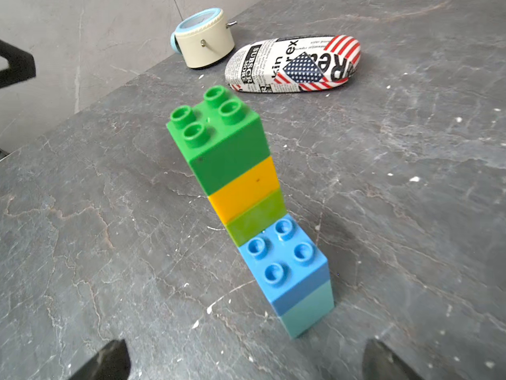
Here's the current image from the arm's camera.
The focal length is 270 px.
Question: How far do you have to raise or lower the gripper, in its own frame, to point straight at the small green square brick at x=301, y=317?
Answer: 2.6 cm down.

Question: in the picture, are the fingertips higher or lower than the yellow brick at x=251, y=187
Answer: Lower.

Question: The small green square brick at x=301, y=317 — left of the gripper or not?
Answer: No.

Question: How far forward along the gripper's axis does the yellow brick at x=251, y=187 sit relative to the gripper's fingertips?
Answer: Around 4.4 cm.

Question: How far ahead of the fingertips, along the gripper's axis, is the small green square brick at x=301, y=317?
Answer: Around 3.7 cm.

